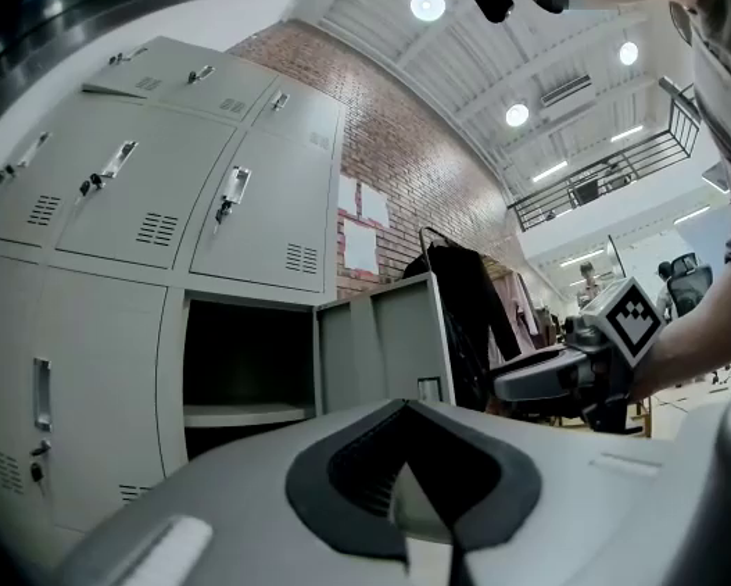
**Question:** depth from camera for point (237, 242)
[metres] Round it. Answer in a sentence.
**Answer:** From the viewpoint of this photo, point (237, 242) is 0.39 metres away.

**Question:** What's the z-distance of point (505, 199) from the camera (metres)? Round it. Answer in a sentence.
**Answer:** Point (505, 199) appears at a camera distance of 3.89 metres.

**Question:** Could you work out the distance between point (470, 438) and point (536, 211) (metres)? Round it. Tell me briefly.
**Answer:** Straight-line distance, point (470, 438) to point (536, 211): 5.39 metres.

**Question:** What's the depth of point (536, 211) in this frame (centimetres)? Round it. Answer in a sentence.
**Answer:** Point (536, 211) has a depth from the camera of 354 centimetres.

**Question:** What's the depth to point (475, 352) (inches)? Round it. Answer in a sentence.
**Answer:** Along the camera's viewing axis, point (475, 352) is 32 inches out.

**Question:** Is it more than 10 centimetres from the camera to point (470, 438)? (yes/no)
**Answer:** No.

